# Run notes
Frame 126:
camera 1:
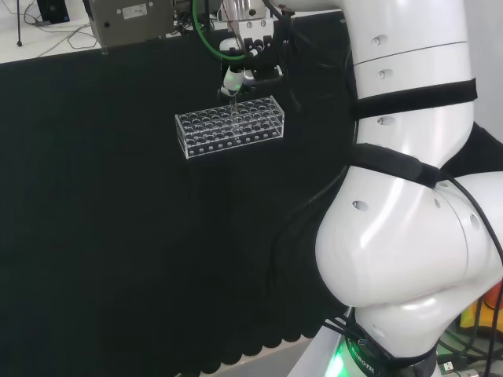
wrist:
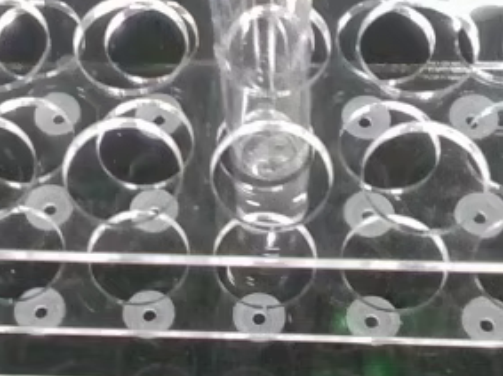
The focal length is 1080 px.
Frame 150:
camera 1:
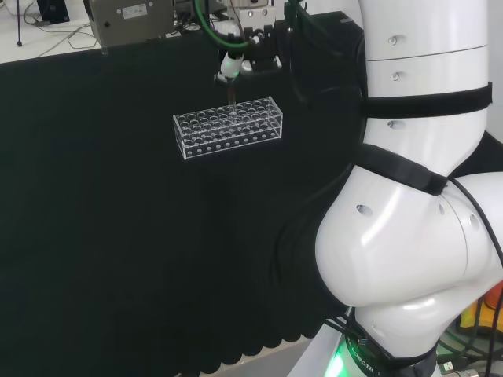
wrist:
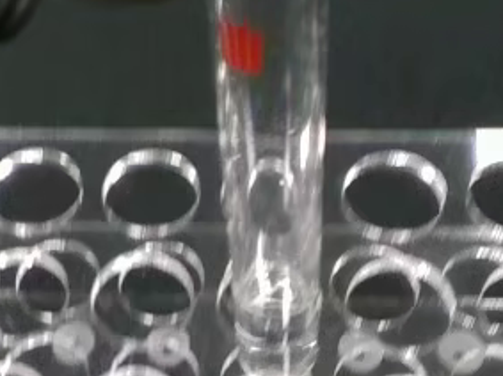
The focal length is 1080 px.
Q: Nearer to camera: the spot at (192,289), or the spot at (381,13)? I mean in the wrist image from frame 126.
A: the spot at (381,13)
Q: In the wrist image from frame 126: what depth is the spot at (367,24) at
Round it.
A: 8 in
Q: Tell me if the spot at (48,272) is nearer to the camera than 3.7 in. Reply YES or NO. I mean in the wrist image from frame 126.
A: NO
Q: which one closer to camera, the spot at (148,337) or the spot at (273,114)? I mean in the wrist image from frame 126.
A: the spot at (273,114)
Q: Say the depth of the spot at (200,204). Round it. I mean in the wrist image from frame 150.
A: 9 in
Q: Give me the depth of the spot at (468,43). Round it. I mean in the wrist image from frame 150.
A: 13 in
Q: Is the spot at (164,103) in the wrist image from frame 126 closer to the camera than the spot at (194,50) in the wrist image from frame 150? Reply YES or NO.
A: YES
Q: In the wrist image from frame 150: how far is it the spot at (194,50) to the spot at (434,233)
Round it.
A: 6 in
